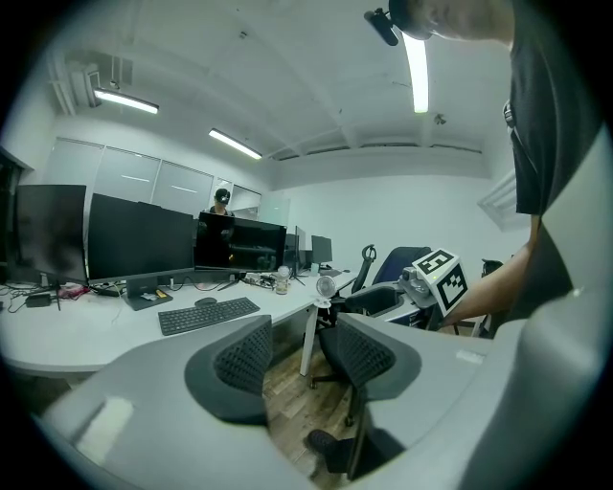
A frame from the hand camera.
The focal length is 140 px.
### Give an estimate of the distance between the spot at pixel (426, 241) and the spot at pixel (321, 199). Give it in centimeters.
They're about 236.0cm apart.

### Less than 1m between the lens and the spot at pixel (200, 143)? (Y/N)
N

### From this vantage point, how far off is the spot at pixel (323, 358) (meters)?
Roughly 1.183m.

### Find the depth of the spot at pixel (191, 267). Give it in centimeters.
Depth: 68.9cm.

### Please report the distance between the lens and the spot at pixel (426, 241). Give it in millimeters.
The spot at pixel (426, 241) sits about 2128mm away.

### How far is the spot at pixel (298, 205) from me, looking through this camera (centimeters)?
I'd say 361.8cm.

